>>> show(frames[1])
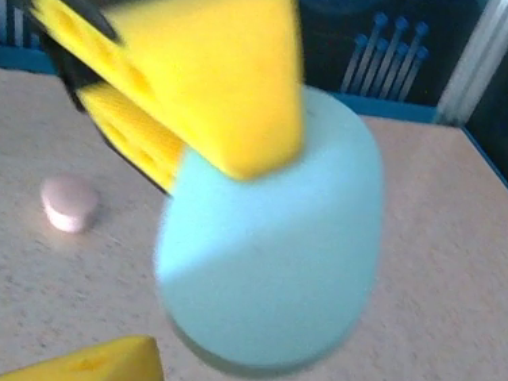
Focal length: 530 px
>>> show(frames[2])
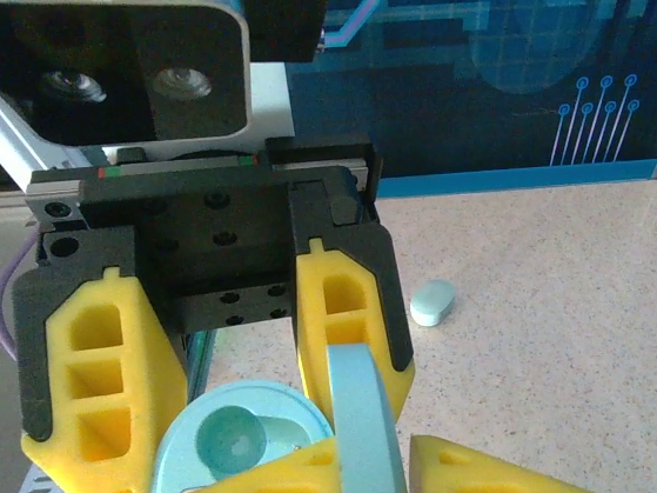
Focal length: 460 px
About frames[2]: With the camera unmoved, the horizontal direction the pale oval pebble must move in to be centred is left.
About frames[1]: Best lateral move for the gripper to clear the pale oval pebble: right.
